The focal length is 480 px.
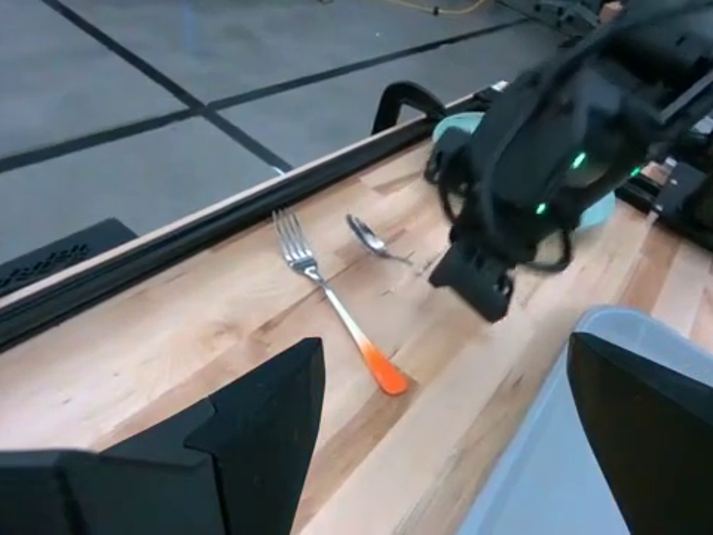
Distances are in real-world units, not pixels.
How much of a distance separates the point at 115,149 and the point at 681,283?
2.01 metres

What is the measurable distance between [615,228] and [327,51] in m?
2.91

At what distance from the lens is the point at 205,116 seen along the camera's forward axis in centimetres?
229.9

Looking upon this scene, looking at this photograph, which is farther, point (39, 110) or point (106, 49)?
point (106, 49)

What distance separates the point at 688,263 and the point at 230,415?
0.69 metres

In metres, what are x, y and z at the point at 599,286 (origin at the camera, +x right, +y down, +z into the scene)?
(0.275, 0.021, 0.521)

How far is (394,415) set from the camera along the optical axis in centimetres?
36.3

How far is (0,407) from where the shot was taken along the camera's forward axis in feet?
1.05

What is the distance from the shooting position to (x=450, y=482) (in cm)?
33.3

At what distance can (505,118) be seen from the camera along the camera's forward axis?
10.43 inches

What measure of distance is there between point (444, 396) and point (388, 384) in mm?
47

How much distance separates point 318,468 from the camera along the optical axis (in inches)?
12.83

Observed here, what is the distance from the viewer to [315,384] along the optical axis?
98 mm

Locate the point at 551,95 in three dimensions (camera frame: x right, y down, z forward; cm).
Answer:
(10.4, -9.1, 24.6)

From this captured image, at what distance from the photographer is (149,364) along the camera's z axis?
35.8 cm

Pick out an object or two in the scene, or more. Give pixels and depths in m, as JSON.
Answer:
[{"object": "fork", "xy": [326, 290], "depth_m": 0.435}]

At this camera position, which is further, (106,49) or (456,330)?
(106,49)

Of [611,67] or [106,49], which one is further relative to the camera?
[106,49]
